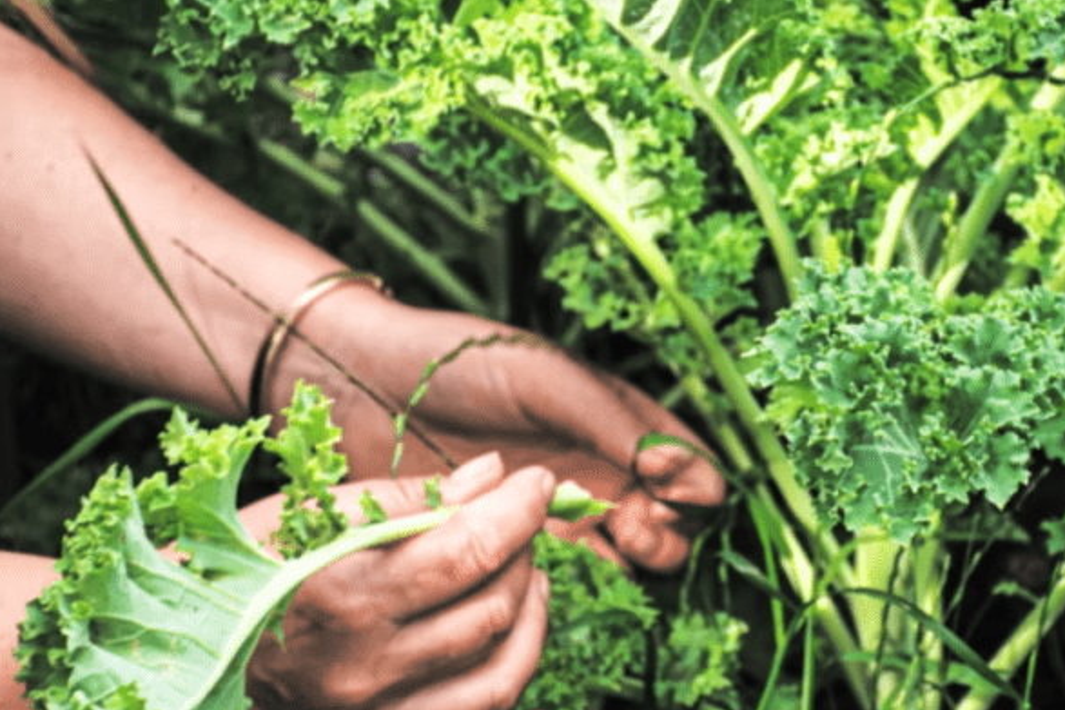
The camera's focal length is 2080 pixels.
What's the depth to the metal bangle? It's roughly 0.729 m from the lens.
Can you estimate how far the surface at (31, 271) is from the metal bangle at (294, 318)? Best guess: 0.106 m.
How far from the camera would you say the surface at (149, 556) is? Somewhere near 0.541 m.
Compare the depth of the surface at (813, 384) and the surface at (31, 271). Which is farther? The surface at (31, 271) is the farther one.
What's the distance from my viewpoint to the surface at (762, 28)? 0.611 m or so.
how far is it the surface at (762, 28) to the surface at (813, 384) roughly 0.118 m
